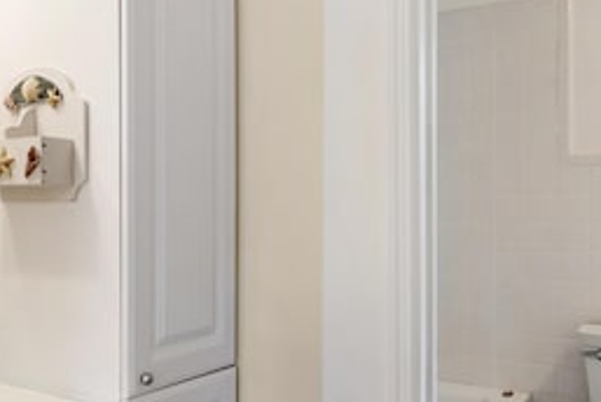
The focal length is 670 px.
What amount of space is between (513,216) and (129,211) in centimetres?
200

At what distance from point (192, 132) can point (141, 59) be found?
0.65 feet

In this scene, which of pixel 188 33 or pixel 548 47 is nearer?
pixel 188 33

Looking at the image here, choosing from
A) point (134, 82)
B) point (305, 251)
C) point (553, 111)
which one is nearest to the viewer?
point (134, 82)

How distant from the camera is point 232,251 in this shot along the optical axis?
151 cm

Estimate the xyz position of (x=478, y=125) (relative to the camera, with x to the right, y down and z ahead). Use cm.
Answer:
(71, -31, 294)

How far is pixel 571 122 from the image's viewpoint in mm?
2763

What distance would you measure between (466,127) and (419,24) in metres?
1.63

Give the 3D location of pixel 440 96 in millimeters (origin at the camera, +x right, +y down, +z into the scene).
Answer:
(575, -440, 3019)

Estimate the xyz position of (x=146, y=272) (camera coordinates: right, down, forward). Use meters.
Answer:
(-0.30, 0.14, 1.26)

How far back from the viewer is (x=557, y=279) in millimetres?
2764

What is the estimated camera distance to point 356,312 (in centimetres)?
139

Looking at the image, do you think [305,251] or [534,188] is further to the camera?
[534,188]

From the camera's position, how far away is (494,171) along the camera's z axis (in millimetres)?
2892

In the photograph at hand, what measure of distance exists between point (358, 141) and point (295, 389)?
0.55 metres

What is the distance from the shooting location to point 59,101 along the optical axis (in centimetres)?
129

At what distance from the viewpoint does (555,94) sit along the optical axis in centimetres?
279

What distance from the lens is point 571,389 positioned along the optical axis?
8.93 ft

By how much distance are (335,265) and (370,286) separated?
0.08 metres

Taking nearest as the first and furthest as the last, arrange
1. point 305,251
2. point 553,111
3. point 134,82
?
point 134,82 < point 305,251 < point 553,111

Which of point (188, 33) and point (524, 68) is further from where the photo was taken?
point (524, 68)

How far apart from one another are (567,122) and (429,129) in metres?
1.53

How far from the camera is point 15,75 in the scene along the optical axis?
4.48 feet
